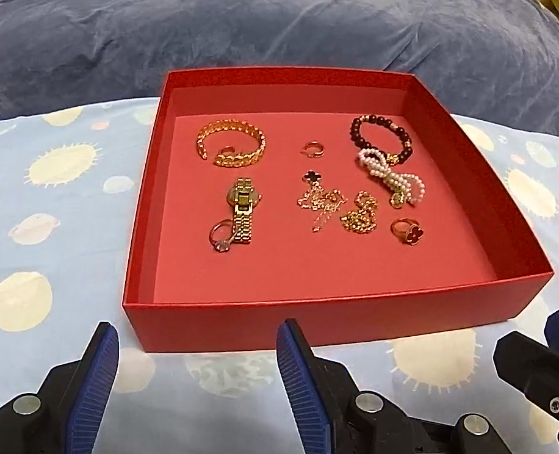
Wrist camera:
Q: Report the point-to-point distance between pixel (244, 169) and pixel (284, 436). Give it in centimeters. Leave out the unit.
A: 19.7
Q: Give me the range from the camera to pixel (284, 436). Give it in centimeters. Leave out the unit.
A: 16.3
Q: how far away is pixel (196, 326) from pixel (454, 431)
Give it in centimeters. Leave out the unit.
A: 12.3
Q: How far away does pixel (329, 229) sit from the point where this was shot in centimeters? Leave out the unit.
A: 25.9
